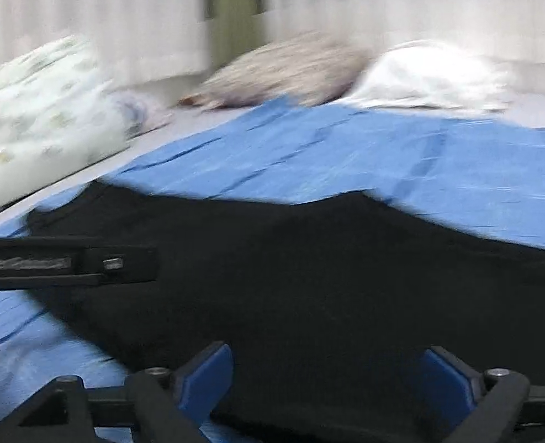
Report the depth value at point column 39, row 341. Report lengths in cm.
25.5
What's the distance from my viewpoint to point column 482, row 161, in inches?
20.5
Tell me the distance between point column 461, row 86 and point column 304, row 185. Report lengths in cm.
79.7
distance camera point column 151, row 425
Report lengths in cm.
7.0
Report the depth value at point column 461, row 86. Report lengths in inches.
40.7
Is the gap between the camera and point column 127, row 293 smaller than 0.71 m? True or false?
True
